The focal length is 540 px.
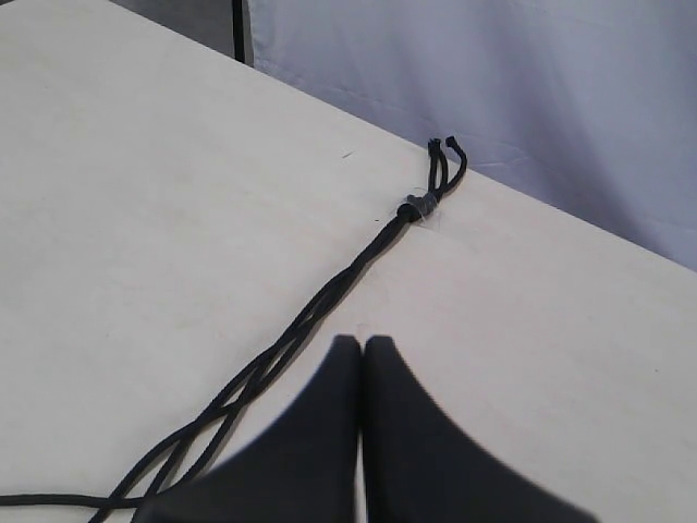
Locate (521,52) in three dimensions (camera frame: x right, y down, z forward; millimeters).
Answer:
(281, -301, 874)

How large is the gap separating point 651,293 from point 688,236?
40.6cm

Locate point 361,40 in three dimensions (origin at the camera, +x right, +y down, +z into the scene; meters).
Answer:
(0.026, -0.379, 1.033)

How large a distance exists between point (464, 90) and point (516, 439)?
69.4cm

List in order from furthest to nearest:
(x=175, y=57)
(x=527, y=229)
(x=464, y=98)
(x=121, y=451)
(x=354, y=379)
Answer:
(x=464, y=98) → (x=175, y=57) → (x=527, y=229) → (x=121, y=451) → (x=354, y=379)

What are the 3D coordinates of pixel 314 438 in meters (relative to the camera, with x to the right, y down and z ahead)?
(-0.005, 0.028, 0.075)

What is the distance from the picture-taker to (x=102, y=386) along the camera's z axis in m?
0.430

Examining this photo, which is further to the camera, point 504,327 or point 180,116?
point 180,116

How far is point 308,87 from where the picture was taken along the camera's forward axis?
1188 millimetres

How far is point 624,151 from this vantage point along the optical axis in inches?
34.22

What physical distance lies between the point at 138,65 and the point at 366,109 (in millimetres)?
500

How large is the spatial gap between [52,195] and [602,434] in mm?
572

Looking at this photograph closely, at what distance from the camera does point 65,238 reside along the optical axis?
53.2 cm

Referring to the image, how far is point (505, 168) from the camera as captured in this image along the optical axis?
102.0 centimetres

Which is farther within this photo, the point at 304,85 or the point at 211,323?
the point at 304,85

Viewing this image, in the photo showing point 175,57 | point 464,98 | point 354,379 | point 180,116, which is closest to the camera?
point 354,379

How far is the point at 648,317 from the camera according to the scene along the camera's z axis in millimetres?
531

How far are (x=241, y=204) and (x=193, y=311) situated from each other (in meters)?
0.146

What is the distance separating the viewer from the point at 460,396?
0.454 metres

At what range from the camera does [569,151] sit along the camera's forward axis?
927 millimetres

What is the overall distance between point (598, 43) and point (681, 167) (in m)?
0.230

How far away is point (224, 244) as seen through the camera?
0.545 metres

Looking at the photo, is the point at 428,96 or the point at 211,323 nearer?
the point at 211,323
